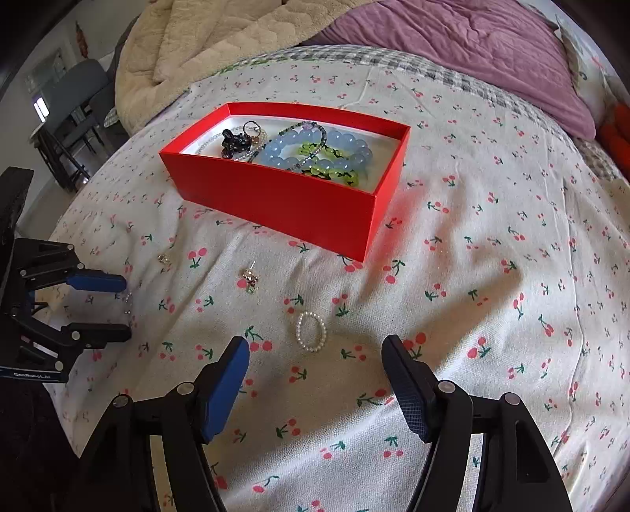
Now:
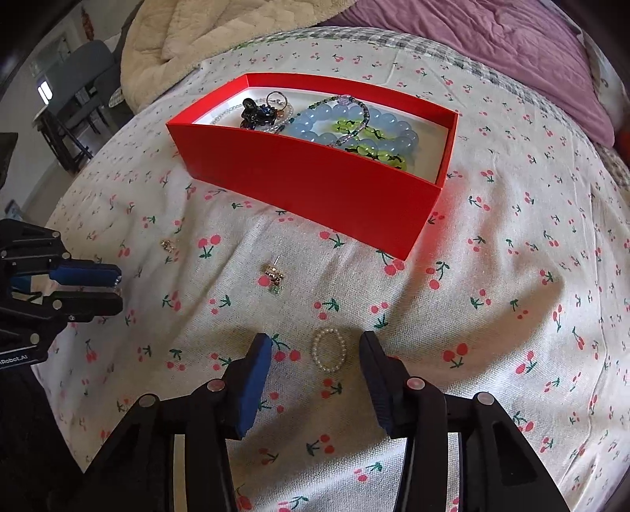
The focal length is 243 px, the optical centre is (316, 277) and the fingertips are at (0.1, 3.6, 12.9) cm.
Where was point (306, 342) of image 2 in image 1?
[276, 333]
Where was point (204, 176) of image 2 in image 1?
[193, 198]
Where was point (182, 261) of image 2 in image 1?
[175, 271]
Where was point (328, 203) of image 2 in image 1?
[292, 216]
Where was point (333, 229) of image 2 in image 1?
[300, 239]
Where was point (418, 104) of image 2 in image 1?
[375, 122]
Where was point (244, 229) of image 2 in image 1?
[225, 241]
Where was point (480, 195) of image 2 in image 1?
[440, 199]
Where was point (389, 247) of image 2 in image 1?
[347, 251]
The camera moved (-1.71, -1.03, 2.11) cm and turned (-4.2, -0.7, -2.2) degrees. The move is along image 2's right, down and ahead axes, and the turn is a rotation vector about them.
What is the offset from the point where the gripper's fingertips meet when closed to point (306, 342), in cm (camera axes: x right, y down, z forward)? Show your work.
Match in image 1: (276, 333)
Lens distortion: small
Corrected for the turn = (276, 333) rotated by (4.2, 0.7, 2.2) degrees = (278, 313)
Disparity in y = 313 - 342 = -29 px
Pixels from centre = 313 - 277 = 36 px
Depth = (focal length * move down - pixels from centre * move ahead) / disparity = (243 * (-1.03) - 36 * 2.11) / (-29) = (-250.29 - 75.96) / (-29) = -326.25 / (-29) = 11.2 cm
Right of the camera = (x - centre x) * depth / focal length = (306 - 316) * 11.2 / 243 = -0.5 cm
Down from the camera = (y - centre y) * depth / focal length = (342 - 277) * 11.2 / 243 = 3.0 cm
Offset = (right, down, depth) - fingertips = (-0.5, 3.0, 11.2) - (0.1, 3.6, 12.9) = (-0.6, -0.6, -1.7) cm
If I closed now, would that point be between the fingertips? maybe
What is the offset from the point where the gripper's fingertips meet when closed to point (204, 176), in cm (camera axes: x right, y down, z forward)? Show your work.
Match in image 1: (193, 198)
Lens distortion: too large to triangulate
Depth: about 15.8 cm
Right of the camera: about -8.4 cm
Down from the camera: about -7.6 cm
Offset = (right, down, depth) - fingertips = (-8.4, -7.6, 15.8) - (0.1, 3.6, 12.9) = (-8.5, -11.2, 2.9) cm
If I closed now, would that point be between the fingertips? no
